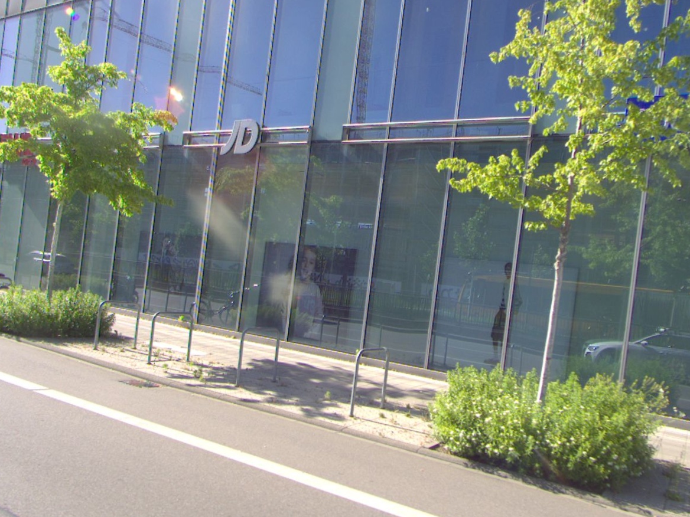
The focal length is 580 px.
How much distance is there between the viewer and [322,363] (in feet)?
38.7

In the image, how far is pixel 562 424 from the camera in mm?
5772

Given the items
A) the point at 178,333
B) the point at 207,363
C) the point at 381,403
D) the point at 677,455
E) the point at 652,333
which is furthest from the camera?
the point at 178,333

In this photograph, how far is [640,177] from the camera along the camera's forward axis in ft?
19.8

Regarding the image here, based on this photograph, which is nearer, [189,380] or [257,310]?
[189,380]

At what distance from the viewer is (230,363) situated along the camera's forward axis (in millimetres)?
10942

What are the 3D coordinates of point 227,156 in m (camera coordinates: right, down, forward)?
(-2.90, -2.40, 14.59)

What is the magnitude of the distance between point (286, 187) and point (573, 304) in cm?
794

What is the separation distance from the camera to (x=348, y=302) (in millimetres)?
35883

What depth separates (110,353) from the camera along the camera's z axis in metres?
10.4

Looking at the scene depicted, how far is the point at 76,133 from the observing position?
11630 millimetres

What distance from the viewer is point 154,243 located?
16003mm

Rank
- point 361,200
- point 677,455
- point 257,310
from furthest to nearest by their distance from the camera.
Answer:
1. point 361,200
2. point 257,310
3. point 677,455

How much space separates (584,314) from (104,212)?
14.1 metres

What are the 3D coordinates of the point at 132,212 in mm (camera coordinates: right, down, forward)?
(-4771, -989, 13259)

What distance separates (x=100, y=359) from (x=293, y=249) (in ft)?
20.0

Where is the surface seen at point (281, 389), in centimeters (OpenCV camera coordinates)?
(-97, 193, 879)

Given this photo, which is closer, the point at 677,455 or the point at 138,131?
the point at 677,455

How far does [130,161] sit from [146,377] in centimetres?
514

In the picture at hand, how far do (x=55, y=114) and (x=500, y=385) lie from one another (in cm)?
914

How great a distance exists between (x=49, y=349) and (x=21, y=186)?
39.4 feet

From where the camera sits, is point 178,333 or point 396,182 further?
point 178,333

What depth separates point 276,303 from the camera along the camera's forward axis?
1484 centimetres
